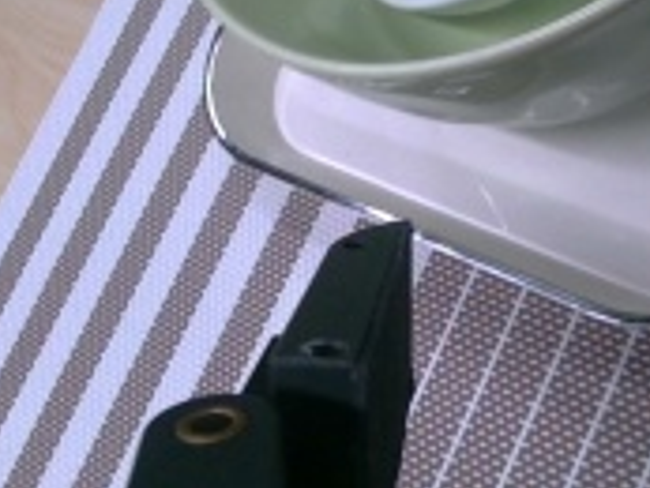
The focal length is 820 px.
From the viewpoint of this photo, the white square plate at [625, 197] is 16 cm away.
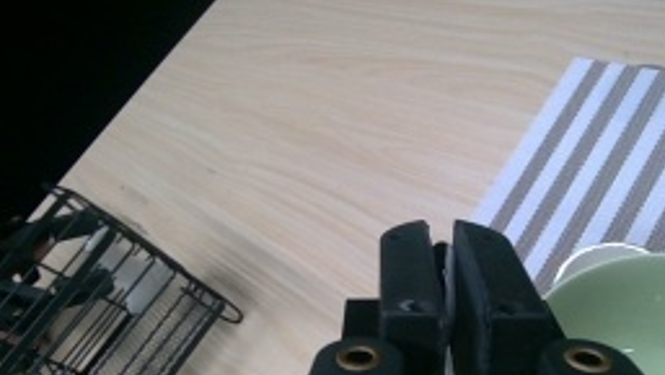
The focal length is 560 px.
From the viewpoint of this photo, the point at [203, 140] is 58 cm away.
